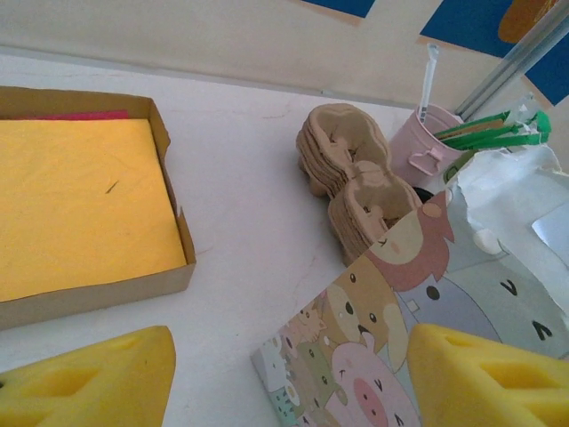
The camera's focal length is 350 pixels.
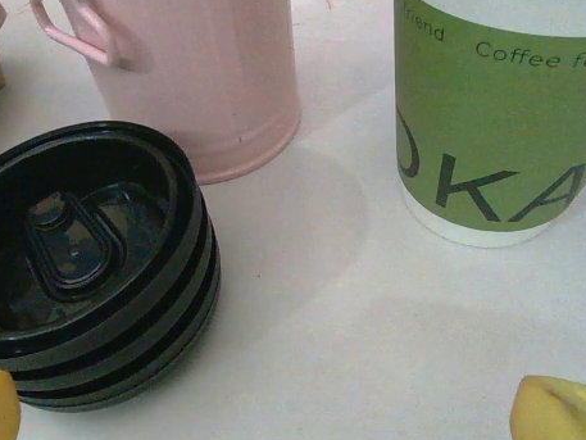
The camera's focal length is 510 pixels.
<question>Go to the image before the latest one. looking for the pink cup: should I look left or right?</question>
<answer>right</answer>
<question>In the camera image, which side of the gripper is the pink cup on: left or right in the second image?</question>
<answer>left</answer>
